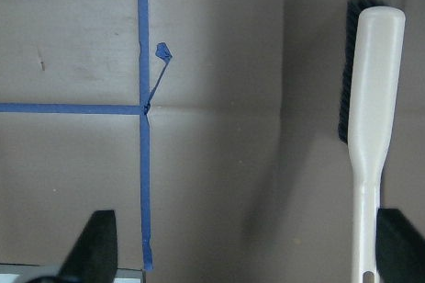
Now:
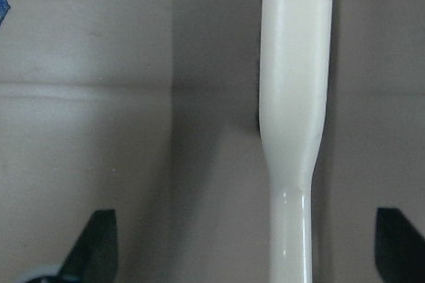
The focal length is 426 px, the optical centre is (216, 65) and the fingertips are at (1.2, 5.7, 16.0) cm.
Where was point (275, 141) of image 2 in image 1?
[359, 153]
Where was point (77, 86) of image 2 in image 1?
[216, 107]
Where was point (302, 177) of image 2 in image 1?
[375, 175]
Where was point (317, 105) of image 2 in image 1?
[386, 131]
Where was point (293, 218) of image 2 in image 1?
[368, 202]
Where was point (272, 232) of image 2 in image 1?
[354, 209]
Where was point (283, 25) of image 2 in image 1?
[367, 83]
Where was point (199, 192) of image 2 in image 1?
[298, 176]
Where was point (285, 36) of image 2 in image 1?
[368, 89]
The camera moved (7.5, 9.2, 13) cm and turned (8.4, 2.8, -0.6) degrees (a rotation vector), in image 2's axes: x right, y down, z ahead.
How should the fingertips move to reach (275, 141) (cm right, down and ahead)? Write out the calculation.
Match in image 1: (359, 153)
Lens distortion: small
Without the rotation = (359, 153) rotated by (-8.4, -2.8, 0.6) degrees = (340, 220)
Parallax in y = 220 - 141 = 79 px
Pixels from centre = 220 - 65 = 155 px
Depth = (focal length * move down - pixels from centre * move ahead) / parallax = (426 * 9.2 - 155 * 13) / 79 = (3919.2 - 2015) / 79 = 1904.2 / 79 = 24.1 cm
Right of the camera = (x - centre x) * depth / focal length = (275 - 216) * 24.1 / 426 = 3.3 cm
Down from the camera = (y - centre y) * depth / focal length = (141 - 65) * 24.1 / 426 = 4.3 cm
Offset = (right, down, depth) - fingertips = (3.3, 4.3, 24.1) - (1.2, 5.7, 16.0) = (2.1, -1.4, 8.1) cm
If I closed now, would that point be between the fingertips? no
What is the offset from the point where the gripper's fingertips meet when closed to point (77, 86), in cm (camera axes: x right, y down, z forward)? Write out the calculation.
Match in image 1: (216, 107)
Lens distortion: small
Without the rotation = (216, 107) rotated by (-8.4, -2.8, 0.6) degrees = (194, 171)
Parallax in x = 194 - 77 = 117 px
Pixels from centre = 194 - 216 = -22 px
Depth = (focal length * move right - pixels from centre * move ahead) / parallax = (426 * 7.5 - (-22) * 13) / 117 = (3195 - (-286)) / 117 = 3481 / 117 = 29.8 cm
Right of the camera = (x - centre x) * depth / focal length = (77 - 216) * 29.8 / 426 = -9.7 cm
Down from the camera = (y - centre y) * depth / focal length = (86 - 65) * 29.8 / 426 = 1.5 cm
Offset = (right, down, depth) - fingertips = (-9.7, 1.5, 29.8) - (1.2, 5.7, 16.0) = (-10.9, -4.2, 13.8) cm
If I closed now, would that point be between the fingertips? no
